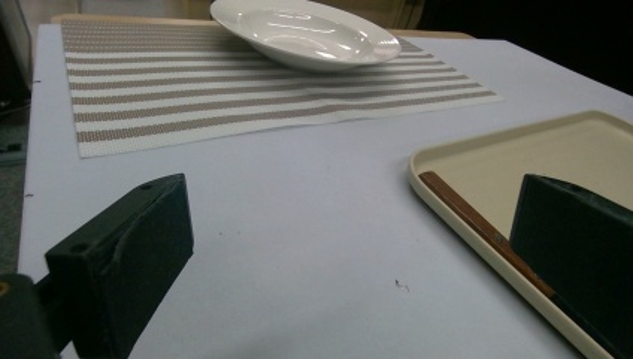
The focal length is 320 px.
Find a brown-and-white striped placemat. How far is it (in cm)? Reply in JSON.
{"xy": [175, 86], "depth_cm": 26.7}
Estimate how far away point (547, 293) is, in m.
0.165
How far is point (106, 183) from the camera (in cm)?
17.6
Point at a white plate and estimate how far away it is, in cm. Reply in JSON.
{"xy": [321, 41], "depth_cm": 40.8}
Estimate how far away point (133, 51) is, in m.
0.301
